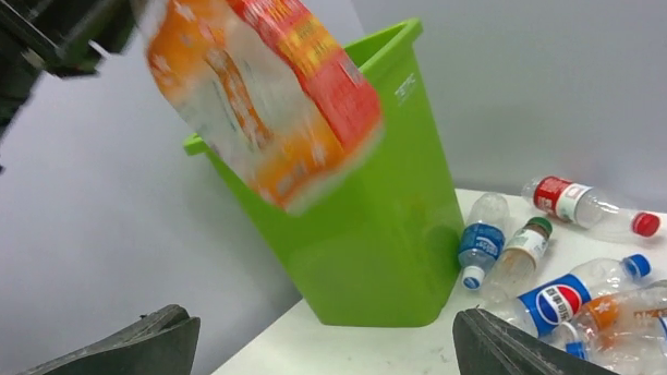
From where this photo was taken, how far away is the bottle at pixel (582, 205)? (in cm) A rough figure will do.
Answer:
71cm
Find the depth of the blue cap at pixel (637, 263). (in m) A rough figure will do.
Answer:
0.59m
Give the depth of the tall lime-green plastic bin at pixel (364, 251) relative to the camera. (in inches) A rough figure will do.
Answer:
26in
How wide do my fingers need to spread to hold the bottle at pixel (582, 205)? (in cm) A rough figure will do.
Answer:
6cm
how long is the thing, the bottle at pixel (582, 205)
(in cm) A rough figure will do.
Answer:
20cm
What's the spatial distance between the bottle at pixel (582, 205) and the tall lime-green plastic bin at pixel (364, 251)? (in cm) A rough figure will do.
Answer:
34cm
